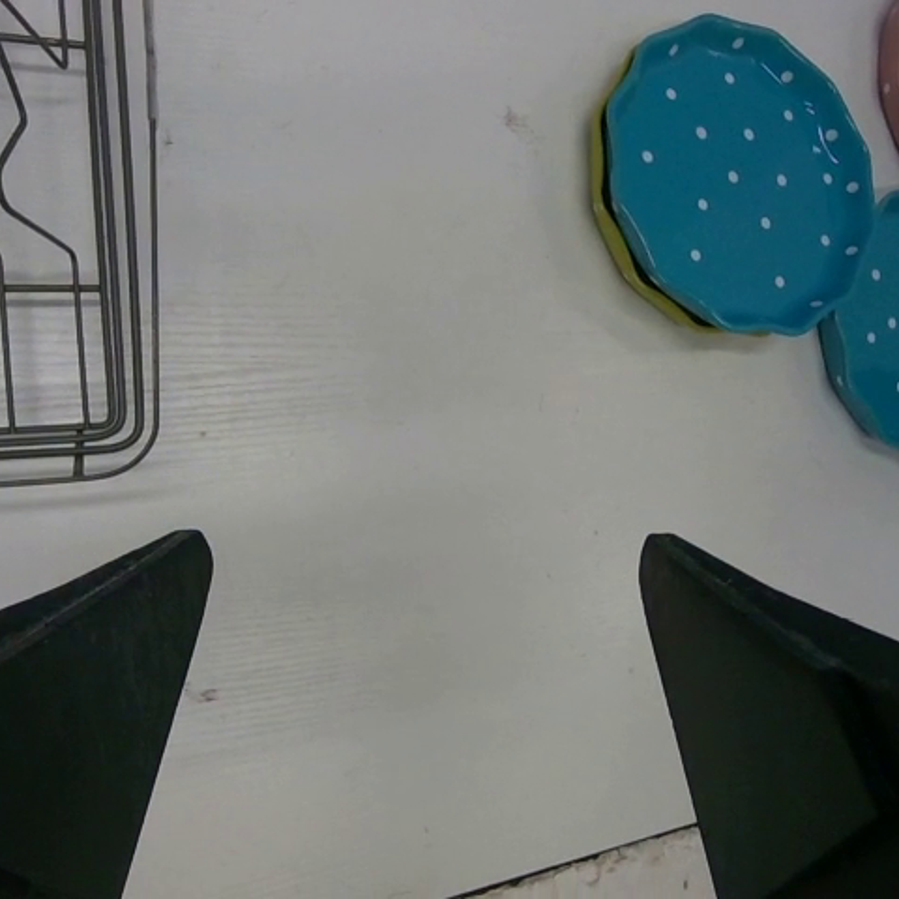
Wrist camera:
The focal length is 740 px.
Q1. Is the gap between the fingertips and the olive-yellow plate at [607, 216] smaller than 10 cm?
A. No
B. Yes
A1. A

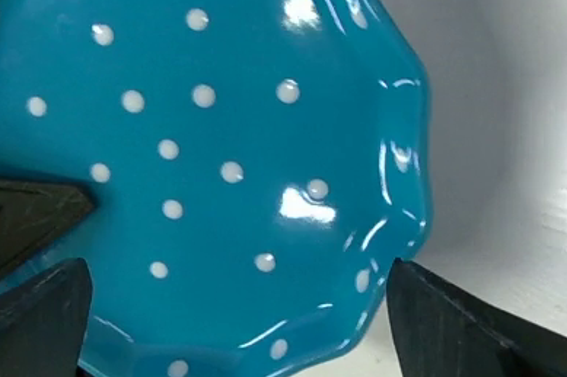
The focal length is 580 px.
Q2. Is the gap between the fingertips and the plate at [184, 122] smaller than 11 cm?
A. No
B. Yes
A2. B

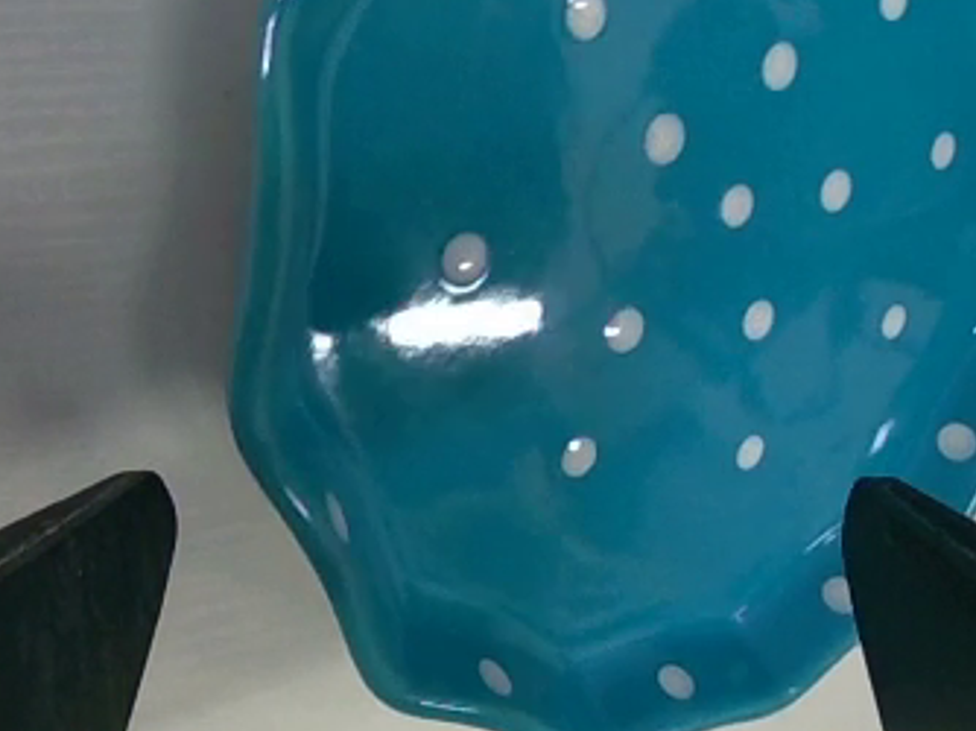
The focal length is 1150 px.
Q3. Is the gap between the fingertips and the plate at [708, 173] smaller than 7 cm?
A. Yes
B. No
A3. B

